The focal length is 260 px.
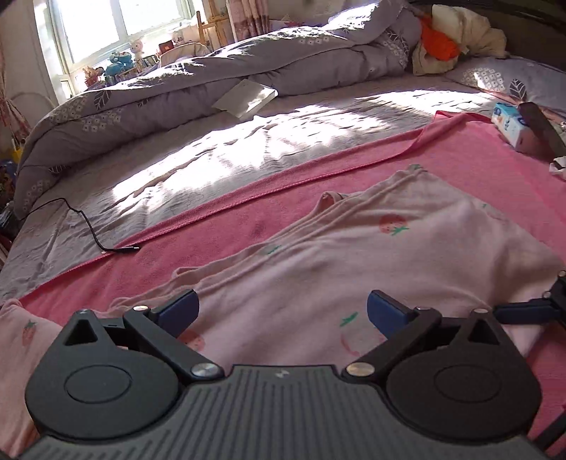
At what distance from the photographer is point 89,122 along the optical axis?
600mm

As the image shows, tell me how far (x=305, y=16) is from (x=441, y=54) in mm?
1495

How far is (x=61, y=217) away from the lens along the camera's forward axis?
1.405 ft

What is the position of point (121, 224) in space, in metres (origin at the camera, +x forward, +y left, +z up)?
(0.353, 0.253, 0.009)

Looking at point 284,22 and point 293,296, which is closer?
point 293,296

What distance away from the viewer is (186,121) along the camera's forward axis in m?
0.712

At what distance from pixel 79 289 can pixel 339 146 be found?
45.6cm

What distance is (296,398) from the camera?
0.155ft

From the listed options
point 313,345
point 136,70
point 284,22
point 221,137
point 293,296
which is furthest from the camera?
point 136,70

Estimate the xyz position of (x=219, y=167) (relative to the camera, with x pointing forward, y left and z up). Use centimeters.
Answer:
(44.1, 11.2, 10.9)

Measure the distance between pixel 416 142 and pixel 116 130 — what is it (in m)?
0.790

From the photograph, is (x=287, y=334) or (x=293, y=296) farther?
(x=293, y=296)

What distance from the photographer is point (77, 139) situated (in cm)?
59.7

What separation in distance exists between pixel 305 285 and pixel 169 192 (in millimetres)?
306

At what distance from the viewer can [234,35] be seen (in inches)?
63.33

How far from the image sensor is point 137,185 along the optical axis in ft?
1.479

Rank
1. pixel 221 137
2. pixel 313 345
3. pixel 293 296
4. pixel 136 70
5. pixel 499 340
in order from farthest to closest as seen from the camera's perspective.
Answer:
pixel 136 70
pixel 221 137
pixel 293 296
pixel 313 345
pixel 499 340

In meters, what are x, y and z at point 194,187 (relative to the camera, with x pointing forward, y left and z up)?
(0.399, 0.142, 0.068)

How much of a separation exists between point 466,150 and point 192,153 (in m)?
0.530

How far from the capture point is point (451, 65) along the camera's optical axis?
75.3 centimetres

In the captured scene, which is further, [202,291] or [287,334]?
[202,291]

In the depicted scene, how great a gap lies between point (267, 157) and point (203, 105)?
42.3 centimetres

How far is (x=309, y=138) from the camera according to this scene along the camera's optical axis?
477 mm
